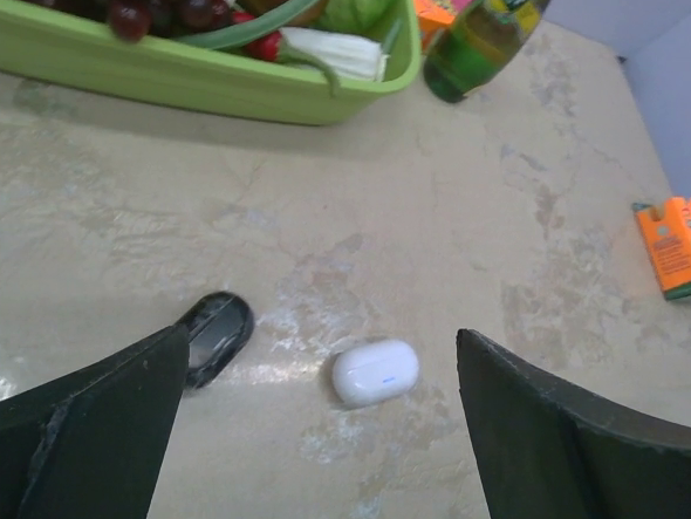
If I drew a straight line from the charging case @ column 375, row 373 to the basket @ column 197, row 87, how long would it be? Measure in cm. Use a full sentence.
The 3D distance between the charging case @ column 375, row 373 and the basket @ column 197, row 87 comes to 22.5 cm.
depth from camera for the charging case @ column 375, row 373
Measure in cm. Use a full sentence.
From where the picture was taken, the charging case @ column 375, row 373 is about 30.5 cm away.
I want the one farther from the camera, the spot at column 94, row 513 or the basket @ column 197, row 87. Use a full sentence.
Of the spot at column 94, row 513 and the basket @ column 197, row 87, the more distant from the viewpoint is the basket @ column 197, row 87.
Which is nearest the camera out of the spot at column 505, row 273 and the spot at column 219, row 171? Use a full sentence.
Comparing how far the spot at column 505, row 273 and the spot at column 219, row 171 are from the camera, the nearer is the spot at column 219, row 171.
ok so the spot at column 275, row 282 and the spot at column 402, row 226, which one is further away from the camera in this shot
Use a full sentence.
Of the spot at column 275, row 282 and the spot at column 402, row 226, the one with the larger depth is the spot at column 402, row 226.
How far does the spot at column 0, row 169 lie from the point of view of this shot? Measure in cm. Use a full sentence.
Along the camera's viewing axis, the spot at column 0, row 169 is 27.0 cm out.
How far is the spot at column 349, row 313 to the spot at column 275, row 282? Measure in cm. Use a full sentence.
The distance separating the spot at column 349, row 313 and the spot at column 275, row 282 is roughly 6.0 cm.
